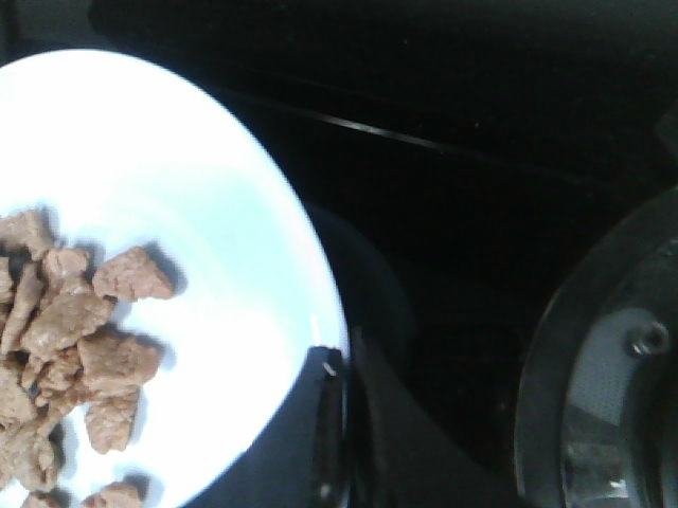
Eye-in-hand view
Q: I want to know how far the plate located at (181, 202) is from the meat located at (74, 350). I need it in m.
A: 0.053 meters
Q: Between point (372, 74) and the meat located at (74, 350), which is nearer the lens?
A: the meat located at (74, 350)
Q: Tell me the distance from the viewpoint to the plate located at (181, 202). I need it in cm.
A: 14.2 centimeters
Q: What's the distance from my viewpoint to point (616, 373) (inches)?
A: 5.7 inches
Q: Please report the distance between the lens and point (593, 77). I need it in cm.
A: 17.6 centimeters
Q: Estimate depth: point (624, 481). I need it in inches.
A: 5.5 inches
